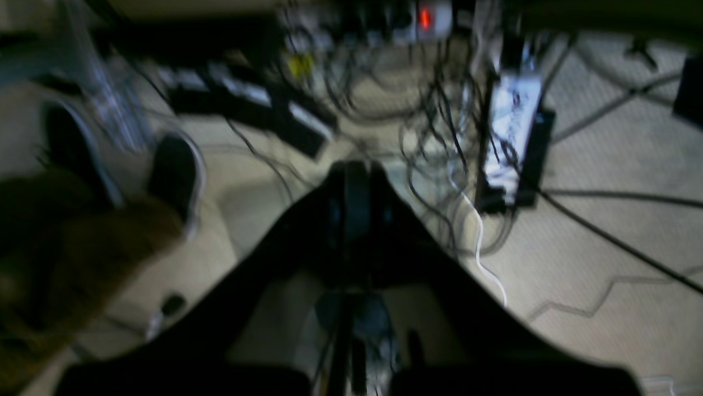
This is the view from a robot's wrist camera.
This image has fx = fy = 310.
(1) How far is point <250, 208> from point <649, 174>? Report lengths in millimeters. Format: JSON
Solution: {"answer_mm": 605}
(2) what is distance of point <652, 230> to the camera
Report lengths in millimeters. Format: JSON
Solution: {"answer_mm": 461}
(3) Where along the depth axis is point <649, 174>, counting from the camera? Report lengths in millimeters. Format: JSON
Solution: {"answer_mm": 424}
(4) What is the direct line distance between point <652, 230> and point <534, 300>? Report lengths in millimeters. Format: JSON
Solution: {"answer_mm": 213}
